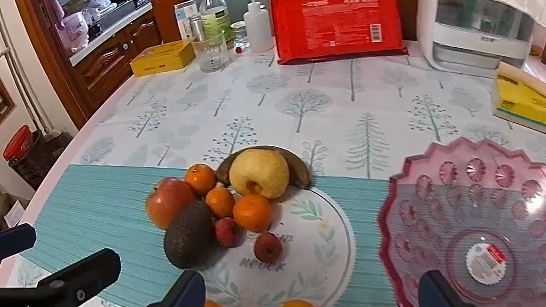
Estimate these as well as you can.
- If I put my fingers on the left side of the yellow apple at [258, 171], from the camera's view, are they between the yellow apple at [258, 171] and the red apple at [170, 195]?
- Yes
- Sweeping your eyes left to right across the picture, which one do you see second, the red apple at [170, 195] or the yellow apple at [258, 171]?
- The yellow apple
